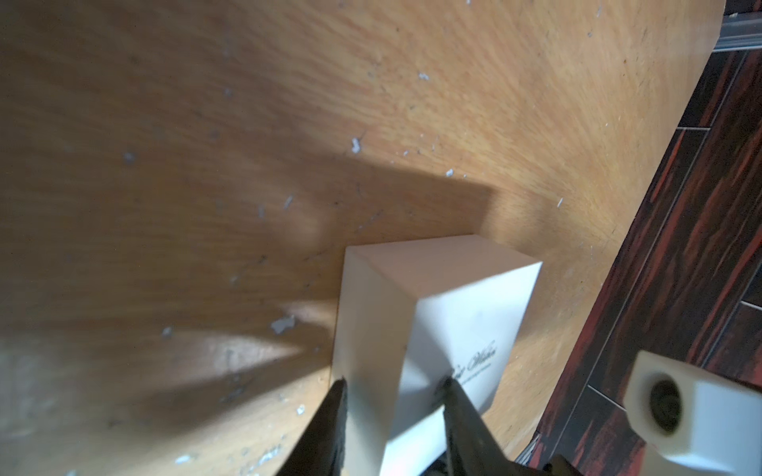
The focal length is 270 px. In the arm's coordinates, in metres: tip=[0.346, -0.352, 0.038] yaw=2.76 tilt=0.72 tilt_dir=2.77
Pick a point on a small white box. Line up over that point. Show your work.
Small white box: pixel (435, 300)
Where the gripper would land: (385, 388)
Offset right in the picture ≈ 0.006 m
Offset up in the picture ≈ 0.042 m
Picture right, in the arm's axes = (cos(yaw), sin(yaw)) = (cos(2.76), sin(2.76)) = (-0.928, 0.372)
Picture up, in the arm's axes = (-sin(yaw), cos(yaw)) = (-0.372, -0.928)
Move = offset right × picture right + offset up × picture up = 0.006 × (-0.928, 0.372) + 0.042 × (-0.372, -0.928) = (-0.021, -0.037) m
New position = tip + move = (0.346, -0.352) + (-0.021, -0.037) = (0.325, -0.389) m
Distance to move = √((-0.021)² + (-0.037)²) = 0.043 m
Lined up already (within 0.02 m)? 0.043 ≥ 0.02, so no
